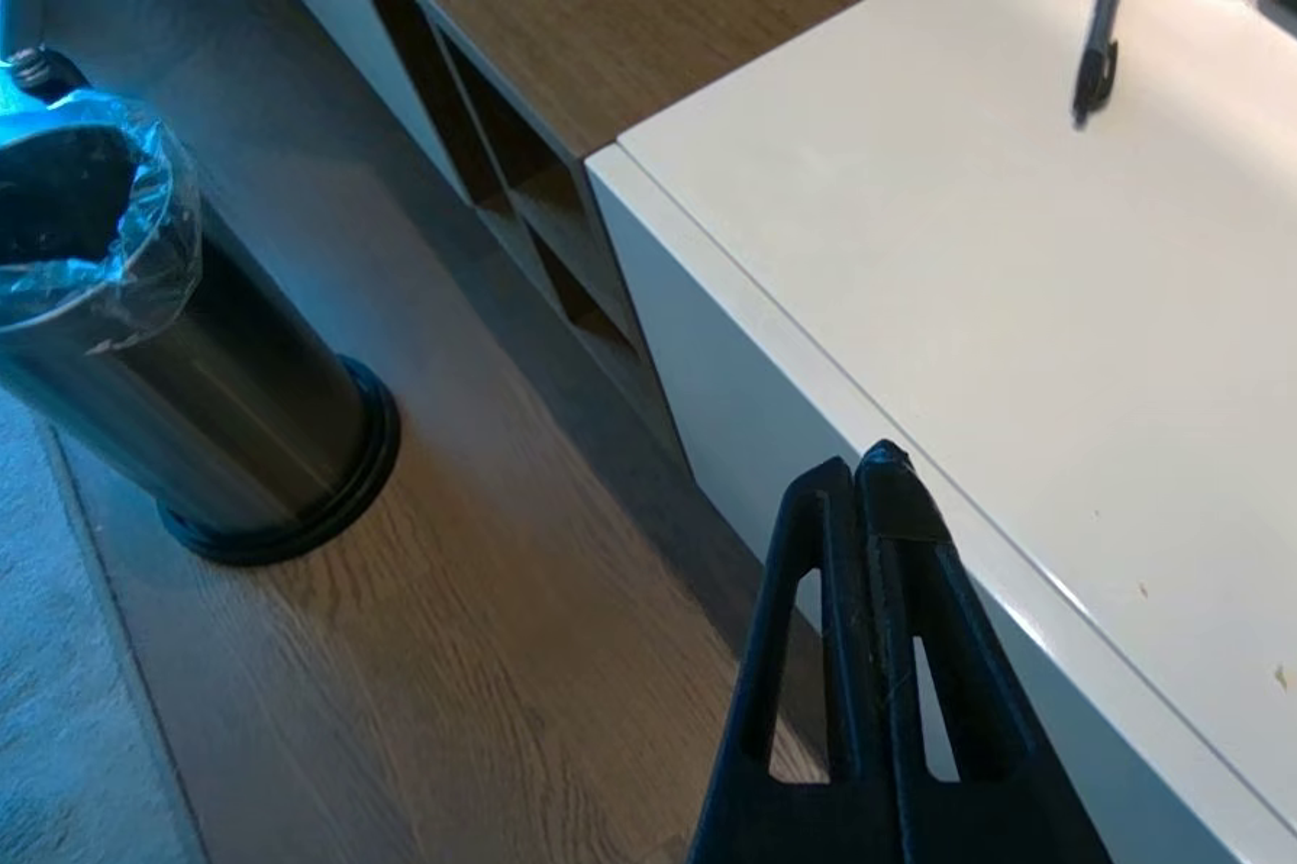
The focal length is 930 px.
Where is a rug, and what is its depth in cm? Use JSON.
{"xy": [13, 787], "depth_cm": 74.4}
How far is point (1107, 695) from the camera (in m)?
0.290
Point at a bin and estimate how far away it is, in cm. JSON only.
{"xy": [71, 270], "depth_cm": 58.2}
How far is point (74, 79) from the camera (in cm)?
105.7
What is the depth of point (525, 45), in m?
0.461
